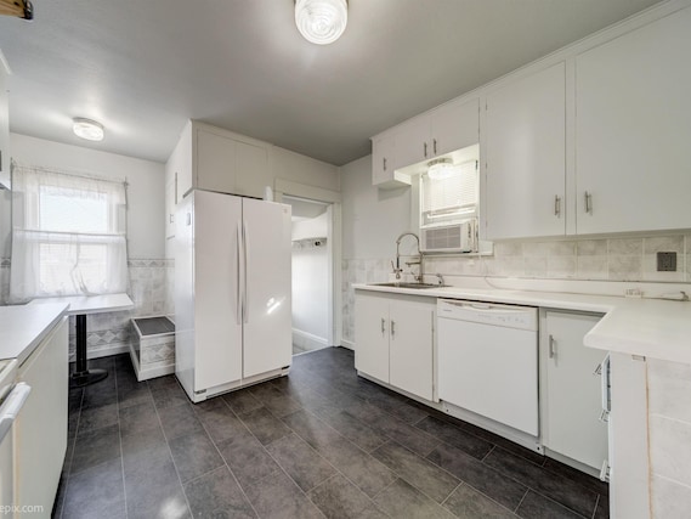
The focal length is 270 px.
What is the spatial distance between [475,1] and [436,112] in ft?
3.20

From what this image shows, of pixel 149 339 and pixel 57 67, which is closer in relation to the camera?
pixel 57 67

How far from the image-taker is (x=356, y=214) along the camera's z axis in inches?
144

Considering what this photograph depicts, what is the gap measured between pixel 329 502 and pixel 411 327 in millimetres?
1318

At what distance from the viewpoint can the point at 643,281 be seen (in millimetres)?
1809

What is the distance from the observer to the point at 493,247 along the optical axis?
7.98ft

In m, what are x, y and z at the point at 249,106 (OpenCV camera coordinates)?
(-0.86, -1.36, 2.35)

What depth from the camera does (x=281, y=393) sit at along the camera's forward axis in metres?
2.42

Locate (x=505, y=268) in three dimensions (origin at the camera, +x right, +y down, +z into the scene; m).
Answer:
(1.33, 0.07, 2.37)

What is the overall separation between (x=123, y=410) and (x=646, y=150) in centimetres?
394

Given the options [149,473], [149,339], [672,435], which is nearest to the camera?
[672,435]

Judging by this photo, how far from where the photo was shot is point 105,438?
68.2 inches

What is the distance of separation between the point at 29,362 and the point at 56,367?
1.69ft

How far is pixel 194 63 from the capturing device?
183 centimetres

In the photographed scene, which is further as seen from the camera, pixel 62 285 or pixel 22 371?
pixel 62 285

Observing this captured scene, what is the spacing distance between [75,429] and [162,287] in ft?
6.91

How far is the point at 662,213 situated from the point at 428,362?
1.64 metres

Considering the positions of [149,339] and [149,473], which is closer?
[149,473]

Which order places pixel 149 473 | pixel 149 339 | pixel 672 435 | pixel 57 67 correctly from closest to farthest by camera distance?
1. pixel 672 435
2. pixel 149 473
3. pixel 57 67
4. pixel 149 339

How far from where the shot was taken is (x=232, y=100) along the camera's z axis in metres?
2.25

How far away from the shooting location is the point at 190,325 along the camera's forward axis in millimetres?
2268

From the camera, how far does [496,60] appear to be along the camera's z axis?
6.34 ft

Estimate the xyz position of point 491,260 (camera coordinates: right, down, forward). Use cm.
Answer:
(126, 1, 245)
